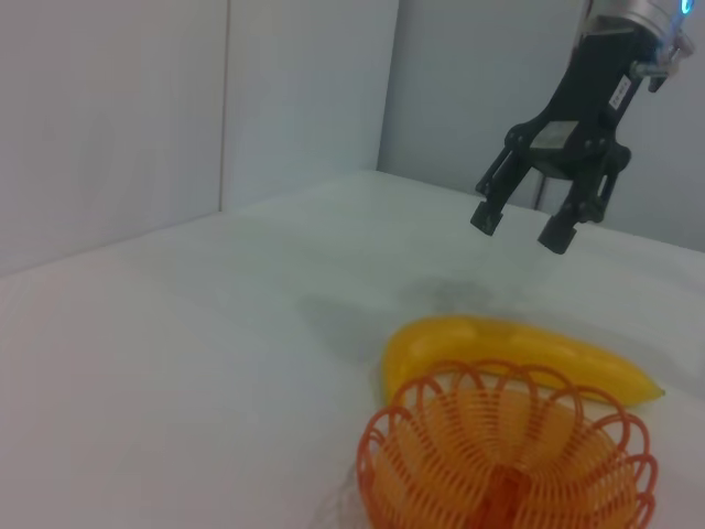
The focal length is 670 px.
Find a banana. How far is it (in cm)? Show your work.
Position in the image: (506, 346)
Opposite edges: (381, 359), (632, 362)
Size in the image = √((632 − 381)² + (362 − 359)²) = 251 px
Physical size ≈ 18.4 cm
Depth = focal length × physical size / size in the image = 670 × 18.4 / 251 = 49.1 cm
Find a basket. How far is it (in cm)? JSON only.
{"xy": [506, 456], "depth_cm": 35.9}
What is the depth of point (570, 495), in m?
0.34
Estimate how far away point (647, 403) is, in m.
0.48
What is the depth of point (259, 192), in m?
0.81
